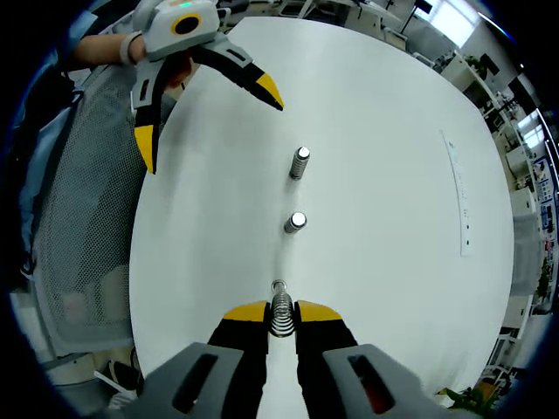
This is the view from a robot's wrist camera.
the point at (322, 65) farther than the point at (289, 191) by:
0.059 metres
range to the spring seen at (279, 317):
0.102 metres
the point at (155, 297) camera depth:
0.191 metres
